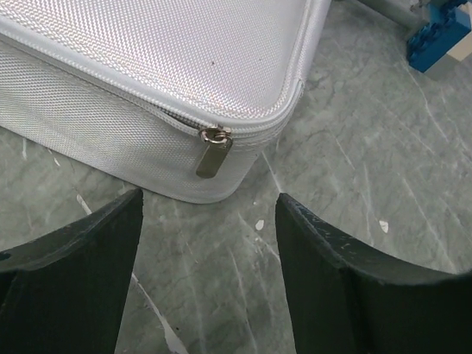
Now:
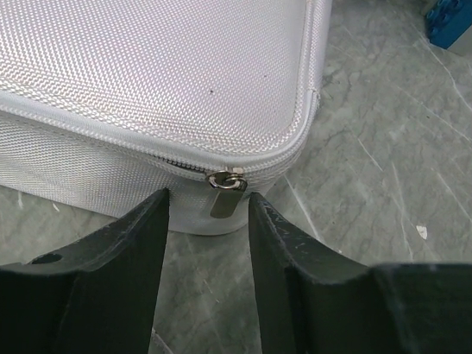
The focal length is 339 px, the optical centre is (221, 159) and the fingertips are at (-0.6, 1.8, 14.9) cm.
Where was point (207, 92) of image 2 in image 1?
[209, 63]
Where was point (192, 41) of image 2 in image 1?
[198, 19]
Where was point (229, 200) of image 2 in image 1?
[215, 158]
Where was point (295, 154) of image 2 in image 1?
[277, 127]
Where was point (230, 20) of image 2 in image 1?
[233, 8]
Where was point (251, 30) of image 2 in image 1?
[253, 21]
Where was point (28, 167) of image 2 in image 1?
[39, 112]
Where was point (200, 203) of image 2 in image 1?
[188, 163]
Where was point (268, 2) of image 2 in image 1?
[271, 1]
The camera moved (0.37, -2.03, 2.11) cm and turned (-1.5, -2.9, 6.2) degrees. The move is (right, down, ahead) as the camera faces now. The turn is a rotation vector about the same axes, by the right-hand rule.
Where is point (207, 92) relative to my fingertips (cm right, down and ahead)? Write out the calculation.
In image 1: (209, 63)
Lens distortion: small
Corrected for the turn = (209, 63) rotated by (1.5, 2.9, -6.2) degrees = (215, 54)
Disparity in y = 54 - 92 = -38 px
Pixels from centre = 54 - 159 = -105 px
Depth = (focal length × move down - pixels from centre × move ahead) / disparity = (339 × (-2.03) - (-105) × 2.11) / (-38) = (-688.17 - (-221.55)) / (-38) = -466.62 / (-38) = 12.3 cm
Right of the camera = (x - centre x) × depth / focal length = (207 - 221) × 12.3 / 339 = -0.5 cm
Down from the camera = (y - centre y) × depth / focal length = (92 - 159) × 12.3 / 339 = -2.4 cm
From the fingertips = (right, down, depth) - fingertips = (-0.5, -2.4, 12.3) - (-0.6, 1.8, 14.9) = (0.1, -4.2, -2.6) cm
Between the fingers? no
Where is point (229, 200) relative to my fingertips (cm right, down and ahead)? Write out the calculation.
In image 1: (215, 158)
Lens distortion: small
Corrected for the turn = (215, 158) rotated by (1.5, 2.9, -6.2) degrees = (232, 149)
Disparity in y = 149 - 200 = -51 px
Pixels from centre = 149 - 159 = -10 px
Depth = (focal length × move down - pixels from centre × move ahead) / disparity = (339 × (-2.03) - (-10) × 2.11) / (-51) = (-688.17 - (-21.1)) / (-51) = -667.07 / (-51) = 13.1 cm
Right of the camera = (x - centre x) × depth / focal length = (229 - 221) × 13.1 / 339 = 0.3 cm
Down from the camera = (y - centre y) × depth / focal length = (200 - 159) × 13.1 / 339 = 1.6 cm
From the fingertips = (right, down, depth) - fingertips = (0.3, 1.6, 13.1) - (-0.6, 1.8, 14.9) = (0.9, -0.2, -1.8) cm
Between the fingers? maybe
